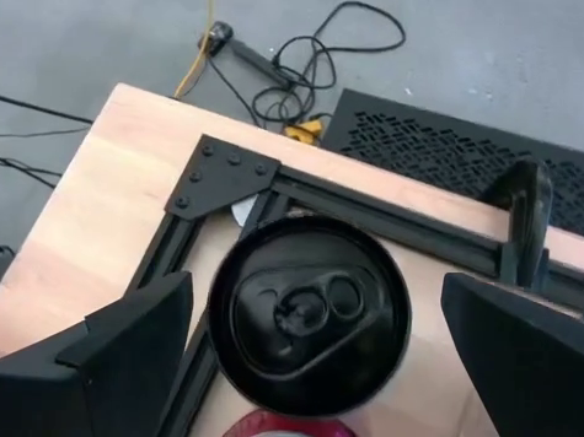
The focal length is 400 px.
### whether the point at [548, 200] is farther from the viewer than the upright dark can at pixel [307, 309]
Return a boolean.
True

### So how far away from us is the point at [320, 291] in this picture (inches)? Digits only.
4.2

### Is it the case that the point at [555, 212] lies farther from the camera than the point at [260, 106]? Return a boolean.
False

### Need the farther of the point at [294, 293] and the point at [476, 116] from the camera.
point at [476, 116]

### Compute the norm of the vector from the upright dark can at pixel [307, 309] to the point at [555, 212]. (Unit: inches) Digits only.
21.5

